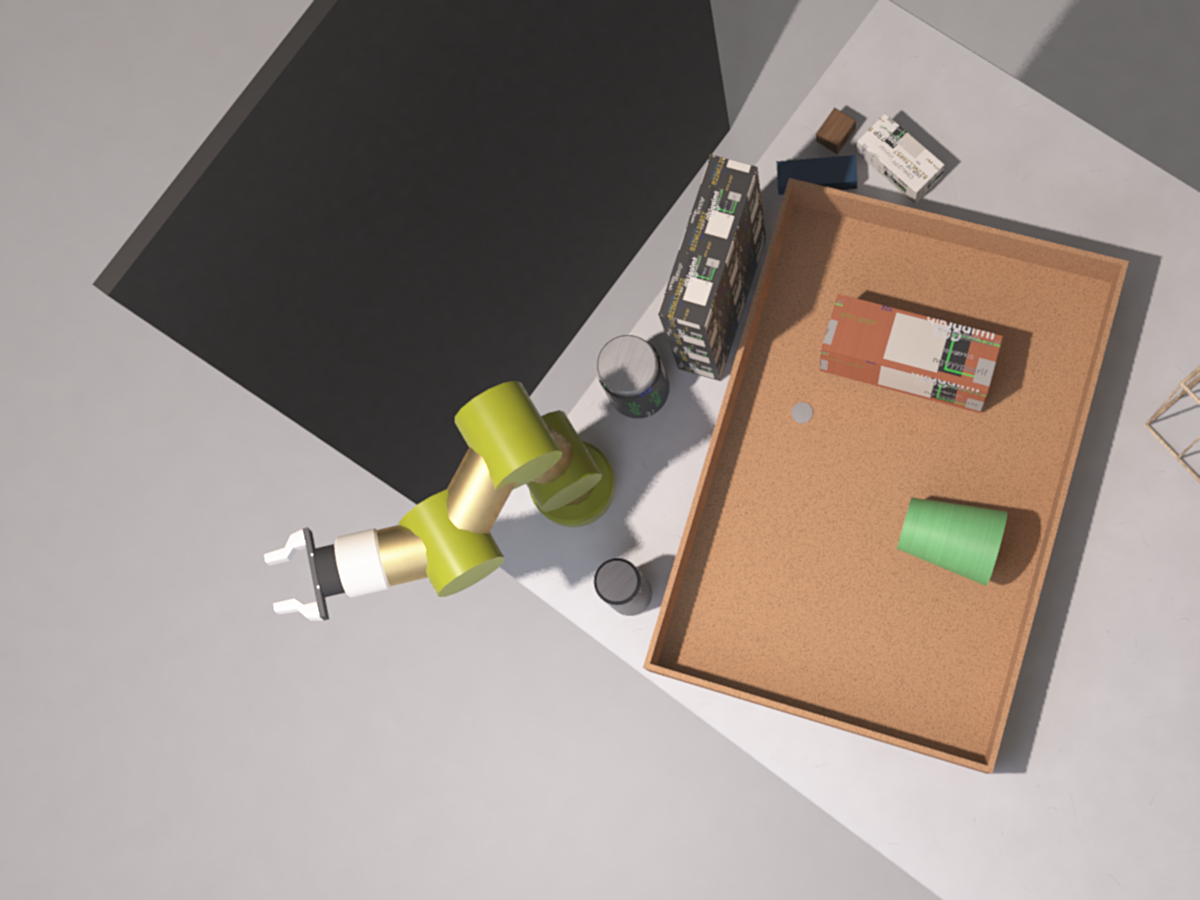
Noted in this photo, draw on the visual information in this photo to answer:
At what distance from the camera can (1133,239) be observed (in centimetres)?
204.6

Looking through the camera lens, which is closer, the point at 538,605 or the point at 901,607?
the point at 901,607

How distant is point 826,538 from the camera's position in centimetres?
202.4

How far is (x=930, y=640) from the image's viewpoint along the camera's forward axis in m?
1.986

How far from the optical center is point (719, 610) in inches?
79.69

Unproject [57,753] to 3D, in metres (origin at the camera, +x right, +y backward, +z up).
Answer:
(-0.958, -3.046, -0.536)

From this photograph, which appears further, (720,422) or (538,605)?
(538,605)

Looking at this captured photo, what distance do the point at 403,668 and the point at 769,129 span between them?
1.155 m

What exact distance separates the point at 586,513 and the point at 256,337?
433mm

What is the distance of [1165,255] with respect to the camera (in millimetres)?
2038

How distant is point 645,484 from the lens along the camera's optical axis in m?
2.067

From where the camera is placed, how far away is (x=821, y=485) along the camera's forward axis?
6.681ft

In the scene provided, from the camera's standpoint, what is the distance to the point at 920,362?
6.463 ft

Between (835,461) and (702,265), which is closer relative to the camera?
(702,265)

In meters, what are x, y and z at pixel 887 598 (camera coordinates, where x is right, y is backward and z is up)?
(0.333, -2.001, -0.172)

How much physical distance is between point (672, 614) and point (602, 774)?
956 mm

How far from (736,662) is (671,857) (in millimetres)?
966
